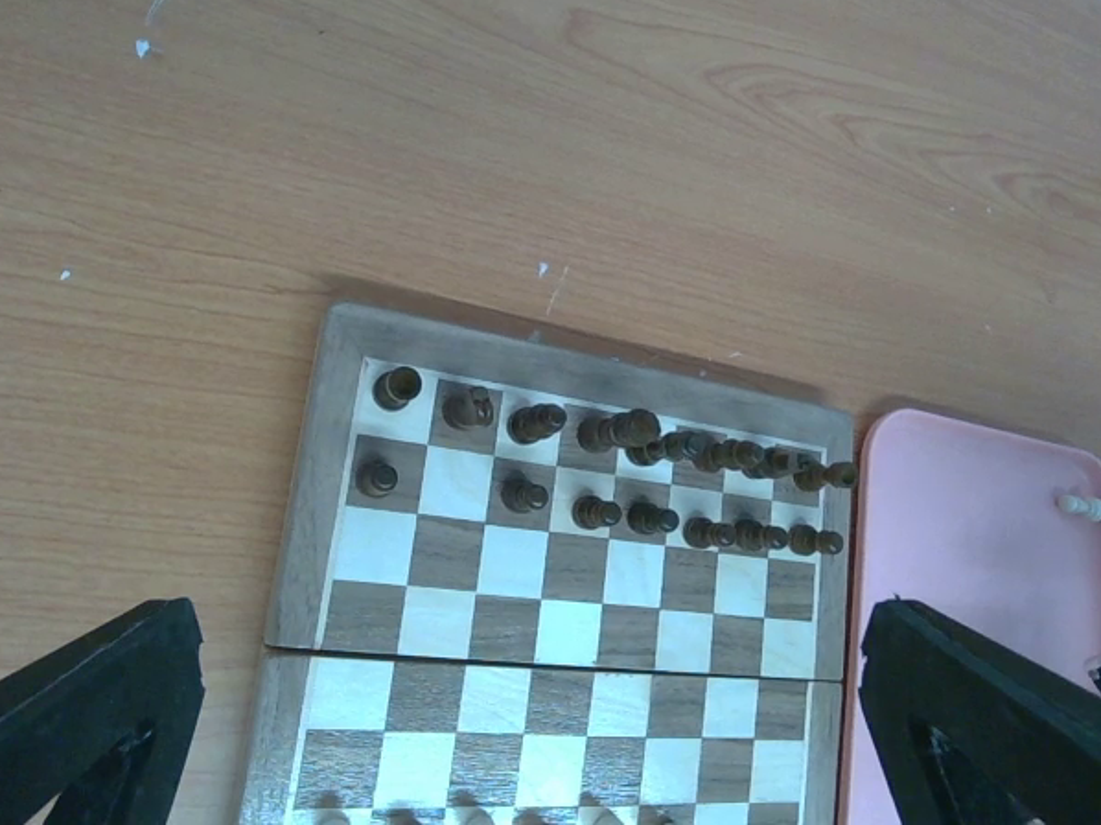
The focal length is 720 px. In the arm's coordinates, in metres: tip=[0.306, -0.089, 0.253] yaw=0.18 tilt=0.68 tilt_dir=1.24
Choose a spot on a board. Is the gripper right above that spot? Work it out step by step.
Board: at (372, 741)
Spot straight below the gripper: (338, 545)
Offset right in the image ≈ 0.016 m
Offset up in the image ≈ -0.077 m
Image right, in the arm's axes = (cos(yaw), sin(yaw)) = (cos(0.18), sin(0.18)) = (0.984, 0.179)
Image up, in the arm's axes = (-sin(yaw), cos(yaw)) = (-0.179, 0.984)
Move = offset right · image right + offset up · image up = 0.016 · (0.984, 0.179) + (-0.077) · (-0.179, 0.984) = (0.030, -0.073) m
New position = tip + move = (0.306, -0.089) + (0.030, -0.073) = (0.336, -0.162) m
Length of the move = √(0.030² + (-0.073)²) = 0.079 m
Lined up (within 0.02 m)? 0.079 ≥ 0.02, so no
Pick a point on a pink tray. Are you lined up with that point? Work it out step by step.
Pink tray: at (965, 534)
Spot straight below the gripper: (338, 545)
Offset right in the image ≈ 0.382 m
Offset up in the image ≈ -0.003 m
Image right, in the arm's axes = (cos(yaw), sin(yaw)) = (cos(0.18), sin(0.18)) = (0.984, 0.179)
Image up, in the arm's axes = (-sin(yaw), cos(yaw)) = (-0.179, 0.984)
Move = offset right · image right + offset up · image up = 0.382 · (0.984, 0.179) + (-0.003) · (-0.179, 0.984) = (0.376, 0.065) m
New position = tip + move = (0.306, -0.089) + (0.376, 0.065) = (0.682, -0.024) m
Length of the move = √(0.376² + 0.065²) = 0.382 m
Lined up (within 0.02 m)? 0.382 ≥ 0.02, so no
